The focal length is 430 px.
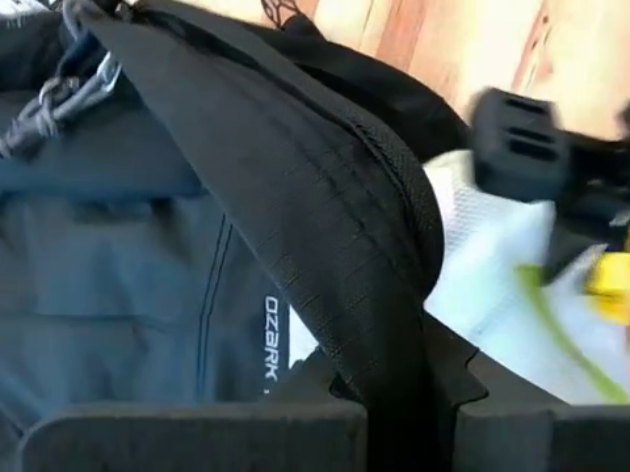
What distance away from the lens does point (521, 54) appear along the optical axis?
0.324 m

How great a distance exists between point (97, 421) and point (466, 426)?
42mm

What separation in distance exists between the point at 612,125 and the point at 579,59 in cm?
5.8

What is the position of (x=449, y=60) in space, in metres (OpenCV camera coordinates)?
(0.108, -0.140, 0.332)

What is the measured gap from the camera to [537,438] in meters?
0.038

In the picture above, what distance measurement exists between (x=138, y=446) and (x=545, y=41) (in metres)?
0.386

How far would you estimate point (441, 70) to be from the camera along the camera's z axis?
333 mm

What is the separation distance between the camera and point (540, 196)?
170 millimetres

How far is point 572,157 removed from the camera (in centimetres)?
17.1

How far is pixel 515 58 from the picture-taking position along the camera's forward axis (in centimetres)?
32.4

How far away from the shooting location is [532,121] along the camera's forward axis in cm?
16.7

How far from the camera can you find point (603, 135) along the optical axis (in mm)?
311

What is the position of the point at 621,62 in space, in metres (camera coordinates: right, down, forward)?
(0.238, -0.135, 0.311)

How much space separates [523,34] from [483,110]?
0.697 ft

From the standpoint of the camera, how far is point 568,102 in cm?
31.6

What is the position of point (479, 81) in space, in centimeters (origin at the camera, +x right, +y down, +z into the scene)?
(13.1, -12.2, 32.8)
